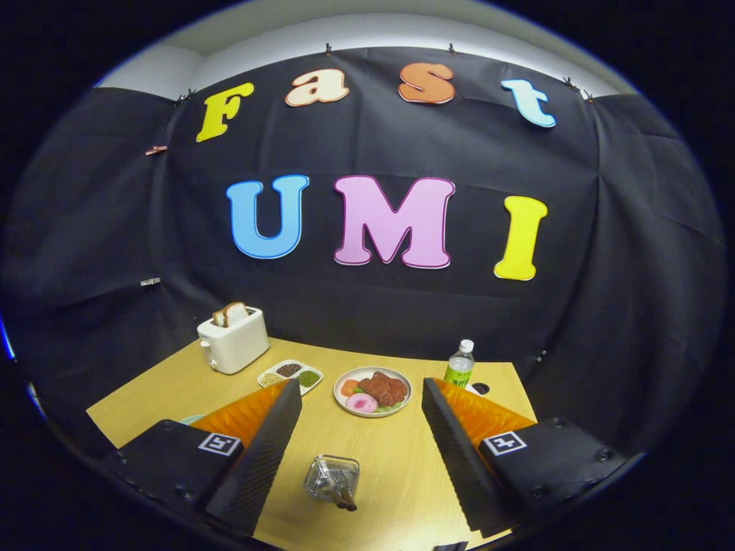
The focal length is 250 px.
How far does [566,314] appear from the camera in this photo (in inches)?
26.99

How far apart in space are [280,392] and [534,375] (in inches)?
43.47

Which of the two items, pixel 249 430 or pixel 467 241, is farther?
pixel 467 241

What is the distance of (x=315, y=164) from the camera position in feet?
2.259

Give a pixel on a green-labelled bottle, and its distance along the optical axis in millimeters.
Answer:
(459, 366), 482 millimeters

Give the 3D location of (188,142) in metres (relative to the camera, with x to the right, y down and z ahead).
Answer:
(-0.771, -0.676, 0.723)

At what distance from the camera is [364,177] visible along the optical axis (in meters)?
0.678

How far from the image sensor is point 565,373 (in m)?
0.652

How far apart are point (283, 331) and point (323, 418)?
0.473 m

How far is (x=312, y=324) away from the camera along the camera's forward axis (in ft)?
2.794

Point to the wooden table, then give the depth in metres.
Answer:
(406, 467), 0.336 metres

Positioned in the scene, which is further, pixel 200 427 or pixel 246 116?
pixel 246 116

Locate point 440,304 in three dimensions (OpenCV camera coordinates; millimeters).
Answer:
(227, 101, 752)

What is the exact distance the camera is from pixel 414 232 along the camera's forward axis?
70.2cm

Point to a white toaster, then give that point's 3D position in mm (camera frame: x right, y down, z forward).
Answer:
[233,339], at (-389, 208, 631)

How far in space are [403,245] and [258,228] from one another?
484mm

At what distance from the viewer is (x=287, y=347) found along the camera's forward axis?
83.3 cm

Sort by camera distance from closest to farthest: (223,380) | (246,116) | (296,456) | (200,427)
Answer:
(200,427)
(296,456)
(223,380)
(246,116)

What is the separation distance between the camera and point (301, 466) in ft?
1.092

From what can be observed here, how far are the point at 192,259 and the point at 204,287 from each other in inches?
5.86

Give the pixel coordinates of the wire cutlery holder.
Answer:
(331,477)
